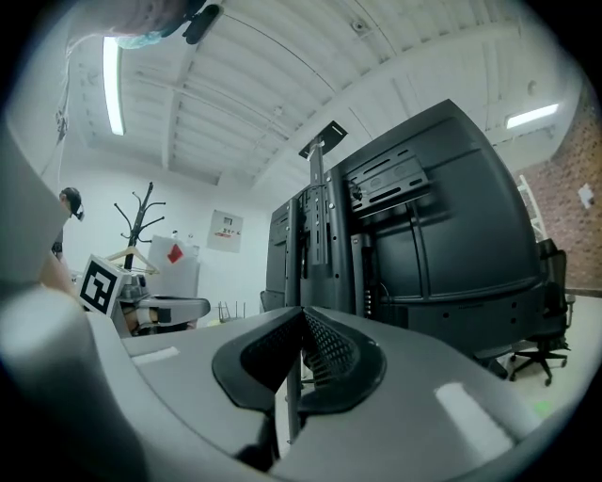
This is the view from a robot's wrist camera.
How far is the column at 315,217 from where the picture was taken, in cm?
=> roughly 48.5 cm
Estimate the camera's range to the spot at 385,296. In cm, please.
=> roughly 32.7 cm
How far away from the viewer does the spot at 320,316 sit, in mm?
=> roughly 90 mm
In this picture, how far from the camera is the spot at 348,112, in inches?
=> roughly 49.4 in
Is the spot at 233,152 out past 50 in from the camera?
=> yes
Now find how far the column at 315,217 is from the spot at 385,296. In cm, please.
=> roughly 32.2 cm
